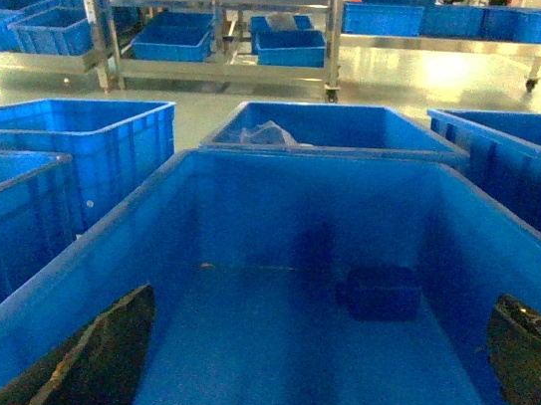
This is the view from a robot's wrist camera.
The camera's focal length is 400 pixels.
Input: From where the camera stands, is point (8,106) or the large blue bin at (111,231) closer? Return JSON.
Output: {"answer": "large blue bin at (111,231)"}
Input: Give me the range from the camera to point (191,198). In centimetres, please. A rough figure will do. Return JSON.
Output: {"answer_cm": 49}
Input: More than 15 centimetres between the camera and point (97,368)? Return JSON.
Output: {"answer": false}
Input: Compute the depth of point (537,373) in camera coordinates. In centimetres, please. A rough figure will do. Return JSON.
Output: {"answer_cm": 8}
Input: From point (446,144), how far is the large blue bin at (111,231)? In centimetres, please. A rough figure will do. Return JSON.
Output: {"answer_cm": 46}
